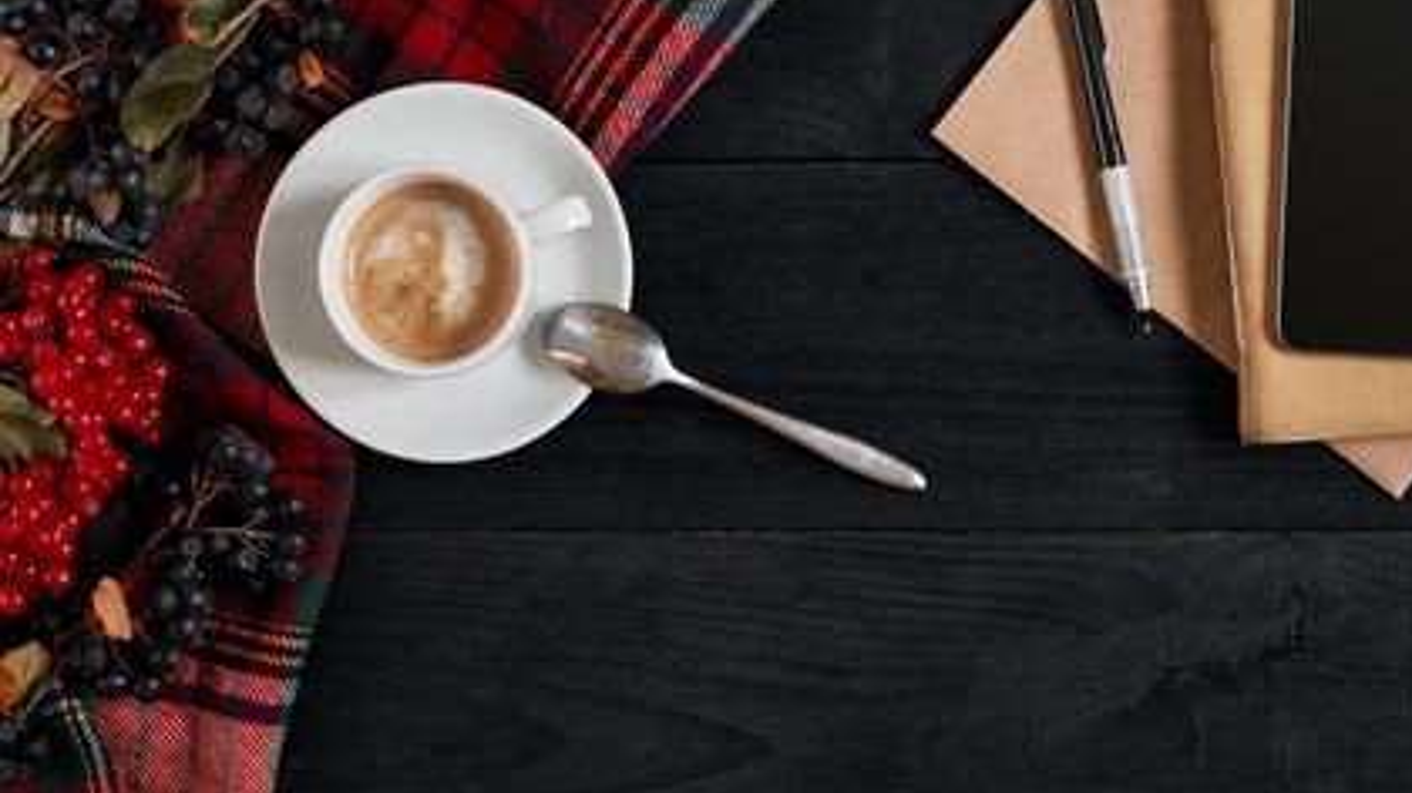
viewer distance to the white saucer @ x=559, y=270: 1.12 m
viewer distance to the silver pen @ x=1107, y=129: 1.13 m
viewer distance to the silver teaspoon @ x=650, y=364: 1.11 m
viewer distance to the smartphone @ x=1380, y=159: 1.13 m
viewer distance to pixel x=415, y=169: 1.10 m
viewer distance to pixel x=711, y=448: 1.15 m
